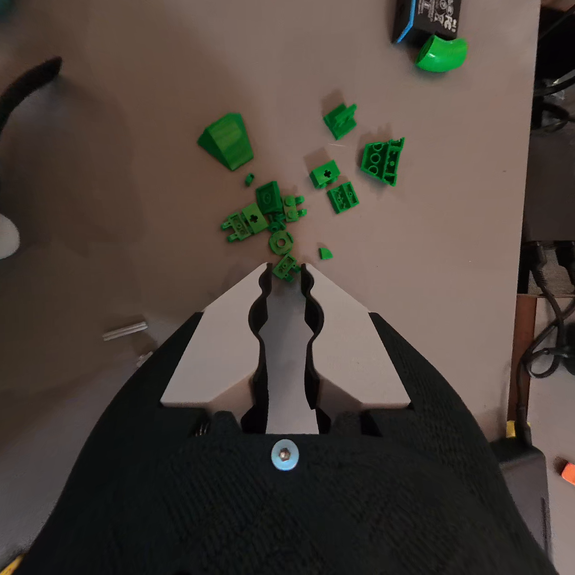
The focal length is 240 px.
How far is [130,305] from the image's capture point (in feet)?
0.47

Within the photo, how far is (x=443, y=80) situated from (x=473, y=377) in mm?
221

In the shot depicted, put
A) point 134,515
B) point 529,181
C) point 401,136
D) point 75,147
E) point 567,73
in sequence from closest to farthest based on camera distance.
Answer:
1. point 134,515
2. point 75,147
3. point 401,136
4. point 529,181
5. point 567,73

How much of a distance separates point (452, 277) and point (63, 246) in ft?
0.83

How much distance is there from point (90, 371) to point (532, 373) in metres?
0.32

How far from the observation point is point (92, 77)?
0.432 ft

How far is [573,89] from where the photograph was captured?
21.9cm

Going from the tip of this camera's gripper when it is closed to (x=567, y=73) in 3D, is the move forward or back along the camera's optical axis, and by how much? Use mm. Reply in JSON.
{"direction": "forward", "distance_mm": 69}

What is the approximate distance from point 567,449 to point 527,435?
7.3 centimetres

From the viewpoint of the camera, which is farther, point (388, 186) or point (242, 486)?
point (388, 186)

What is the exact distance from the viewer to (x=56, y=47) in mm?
128

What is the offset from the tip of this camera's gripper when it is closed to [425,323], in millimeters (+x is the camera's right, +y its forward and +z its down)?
(103, 28, 41)

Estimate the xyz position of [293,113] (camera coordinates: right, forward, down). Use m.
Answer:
(0.004, 0.152, -0.110)

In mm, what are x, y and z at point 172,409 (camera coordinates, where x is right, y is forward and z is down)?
(-30, 63, 32)

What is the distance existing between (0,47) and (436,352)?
31.8cm

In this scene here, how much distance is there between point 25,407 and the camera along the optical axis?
13.8 centimetres

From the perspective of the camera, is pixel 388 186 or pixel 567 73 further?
pixel 567 73

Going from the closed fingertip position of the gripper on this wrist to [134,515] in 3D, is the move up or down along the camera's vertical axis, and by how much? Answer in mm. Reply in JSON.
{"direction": "down", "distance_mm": 54}

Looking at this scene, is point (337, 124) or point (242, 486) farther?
point (337, 124)

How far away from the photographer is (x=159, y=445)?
0.06 m

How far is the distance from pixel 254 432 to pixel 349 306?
0.12 m

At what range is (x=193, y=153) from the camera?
0.472 feet

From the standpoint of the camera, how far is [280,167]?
0.15 metres

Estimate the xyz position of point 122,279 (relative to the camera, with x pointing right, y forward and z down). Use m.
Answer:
(-0.098, 0.142, -0.005)

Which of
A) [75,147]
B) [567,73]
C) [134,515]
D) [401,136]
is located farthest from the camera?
[567,73]

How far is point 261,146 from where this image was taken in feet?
0.49

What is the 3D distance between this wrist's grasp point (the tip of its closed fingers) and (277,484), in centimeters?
11.9
